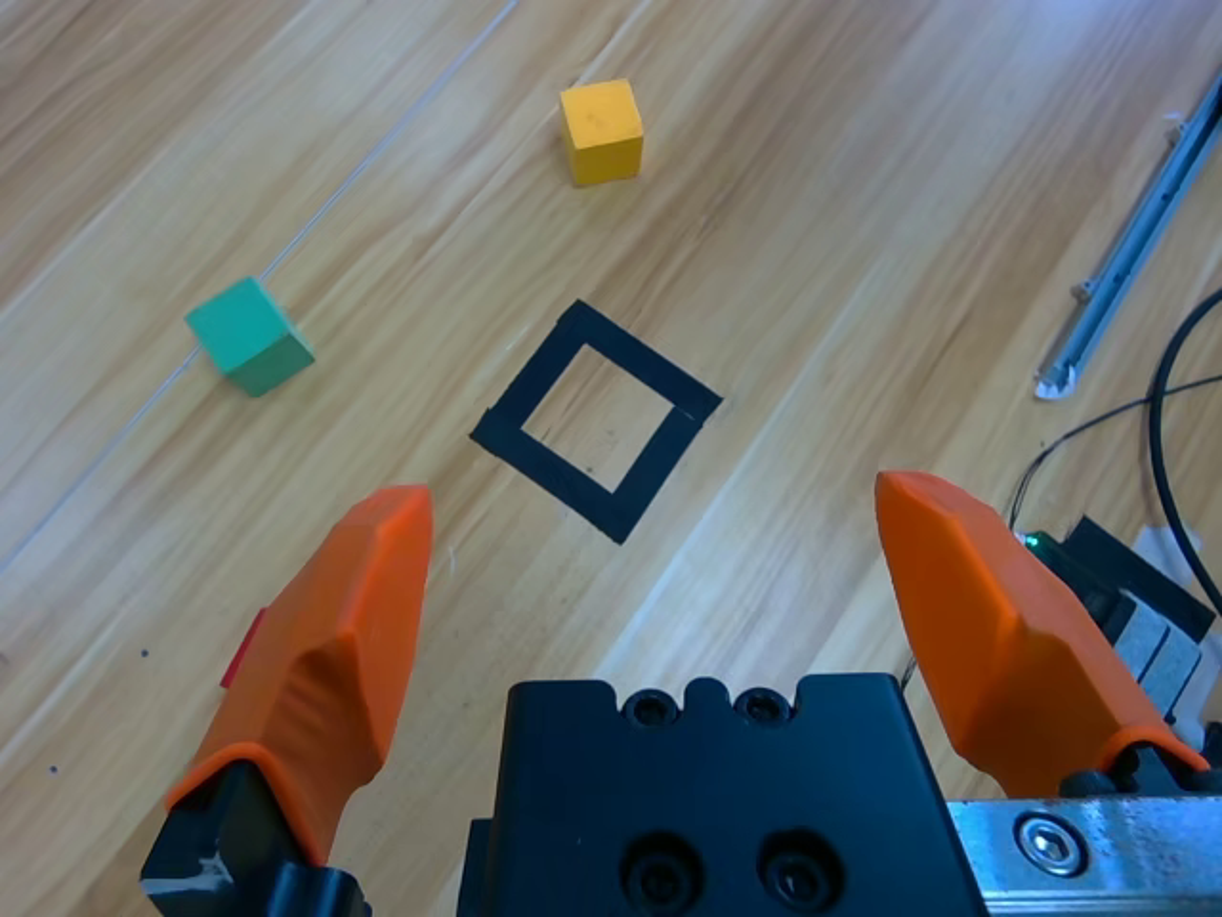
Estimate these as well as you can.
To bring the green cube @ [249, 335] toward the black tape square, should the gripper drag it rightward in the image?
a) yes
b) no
a
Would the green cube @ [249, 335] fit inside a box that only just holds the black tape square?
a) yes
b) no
a
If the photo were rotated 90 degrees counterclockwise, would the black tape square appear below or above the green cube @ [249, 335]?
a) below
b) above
b
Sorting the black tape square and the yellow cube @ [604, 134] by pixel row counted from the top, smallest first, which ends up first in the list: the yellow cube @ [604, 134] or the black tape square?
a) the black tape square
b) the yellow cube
b
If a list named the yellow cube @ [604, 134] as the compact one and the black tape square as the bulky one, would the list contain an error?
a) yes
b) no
b
